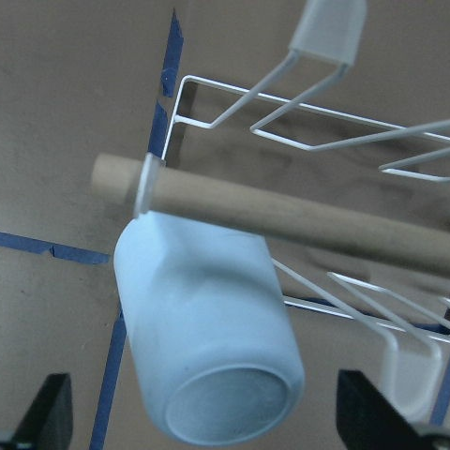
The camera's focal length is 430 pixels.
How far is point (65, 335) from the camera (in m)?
0.315
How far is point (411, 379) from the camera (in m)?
0.149
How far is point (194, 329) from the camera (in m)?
0.146
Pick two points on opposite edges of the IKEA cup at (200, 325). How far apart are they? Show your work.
Physical size ≈ 6.0 cm
Opposite edges: (130, 343), (283, 304)
Size in pixels = sqrt((283 - 130)^2 + (343 - 304)^2) = 158 px
